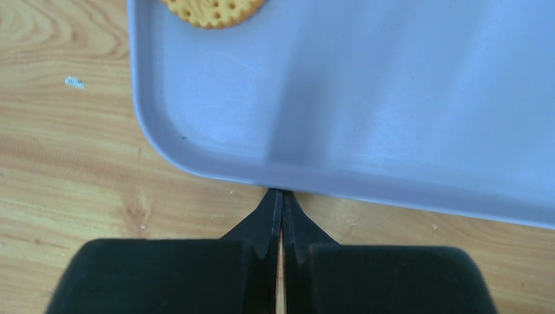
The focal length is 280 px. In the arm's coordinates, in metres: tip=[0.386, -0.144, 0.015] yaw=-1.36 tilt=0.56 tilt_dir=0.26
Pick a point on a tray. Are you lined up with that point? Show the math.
Tray: pixel (368, 101)
Going straight down, the gripper lands at: (281, 194)
Error right in the image ≈ 0.039 m
Error up in the image ≈ 0.050 m
Image right, in the arm's axes = (cos(yaw), sin(yaw)) = (cos(-1.36), sin(-1.36)) = (0.209, -0.978)
Image up, in the arm's axes = (-sin(yaw), cos(yaw)) = (0.978, 0.209)
Move = error right × image right + error up × image up = 0.039 × (0.209, -0.978) + 0.050 × (0.978, 0.209) = (0.057, -0.028) m
New position = tip + move = (0.386, -0.144) + (0.057, -0.028) = (0.443, -0.172) m
Length of the move = √(0.057² + (-0.028)²) = 0.064 m
Lined up (within 0.02 m)? 0.064 ≥ 0.02, so no
